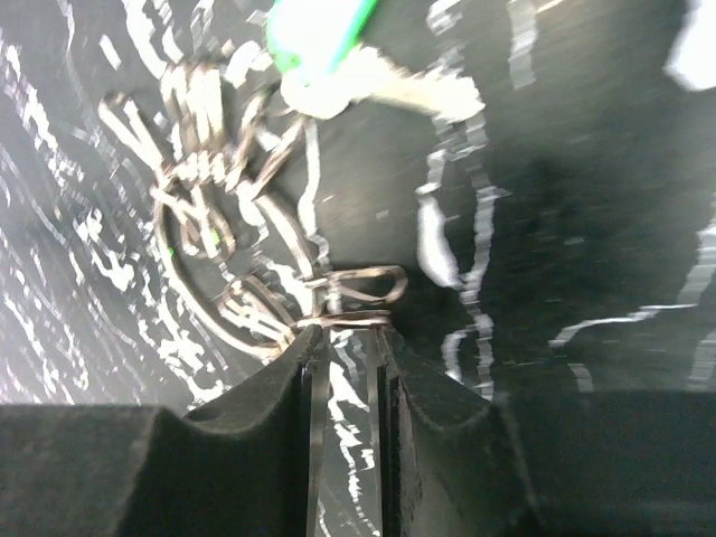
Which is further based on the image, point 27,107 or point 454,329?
point 27,107

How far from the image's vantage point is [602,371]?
118 millimetres

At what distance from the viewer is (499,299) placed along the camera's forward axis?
0.403 feet

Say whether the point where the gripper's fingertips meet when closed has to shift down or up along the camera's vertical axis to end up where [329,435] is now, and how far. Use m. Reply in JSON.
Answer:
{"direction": "down", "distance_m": 0.058}

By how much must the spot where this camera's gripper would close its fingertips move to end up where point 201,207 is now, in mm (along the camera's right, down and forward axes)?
(-50, -41, 15)

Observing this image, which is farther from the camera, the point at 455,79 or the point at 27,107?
the point at 27,107

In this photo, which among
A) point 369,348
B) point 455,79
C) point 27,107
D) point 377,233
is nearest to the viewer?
point 455,79

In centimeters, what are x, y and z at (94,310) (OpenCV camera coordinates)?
(-16.2, 2.3, 26.8)

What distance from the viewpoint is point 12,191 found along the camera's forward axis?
245mm

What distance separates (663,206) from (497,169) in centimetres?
3.6

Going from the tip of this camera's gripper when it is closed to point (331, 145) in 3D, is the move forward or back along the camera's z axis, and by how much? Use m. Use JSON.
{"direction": "back", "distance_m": 0.023}

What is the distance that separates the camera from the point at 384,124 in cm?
11.5

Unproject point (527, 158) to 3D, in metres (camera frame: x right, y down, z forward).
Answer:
(0.039, -0.026, 0.101)

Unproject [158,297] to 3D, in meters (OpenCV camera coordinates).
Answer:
(-0.100, 0.012, 0.219)

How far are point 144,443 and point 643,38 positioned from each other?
0.332 ft

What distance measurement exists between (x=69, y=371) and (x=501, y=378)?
1.170ft

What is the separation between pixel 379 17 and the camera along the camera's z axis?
0.336ft

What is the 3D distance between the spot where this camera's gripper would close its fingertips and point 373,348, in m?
0.016

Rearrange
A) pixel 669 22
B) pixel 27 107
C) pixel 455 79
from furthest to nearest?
pixel 27 107, pixel 455 79, pixel 669 22

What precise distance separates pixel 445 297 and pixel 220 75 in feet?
0.315

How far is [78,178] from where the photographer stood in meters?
0.203

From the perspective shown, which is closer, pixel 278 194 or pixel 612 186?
pixel 612 186

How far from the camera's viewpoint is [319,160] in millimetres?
131

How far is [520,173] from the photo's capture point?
0.340ft

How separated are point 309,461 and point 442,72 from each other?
0.098 m

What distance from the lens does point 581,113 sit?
0.091 meters

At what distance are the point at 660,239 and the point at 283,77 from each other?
103mm
